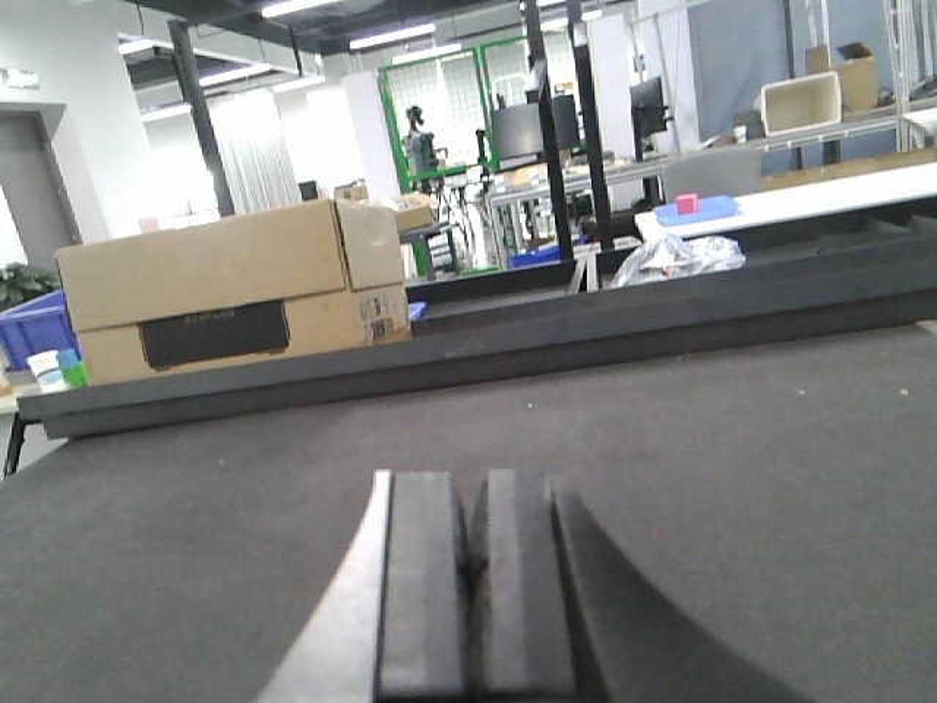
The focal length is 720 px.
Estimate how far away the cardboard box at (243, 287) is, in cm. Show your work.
Actual size ≈ 50.6 cm
Opposite edges: (71, 315), (401, 263)
Size in the image = sqrt((401 - 71)^2 + (315 - 263)^2) = 334 px
Depth = focal length * actual size / size in the image = 720 * 50.6 / 334 = 109.1 cm
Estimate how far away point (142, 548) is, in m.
0.733
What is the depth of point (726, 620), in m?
0.463
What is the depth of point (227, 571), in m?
0.653
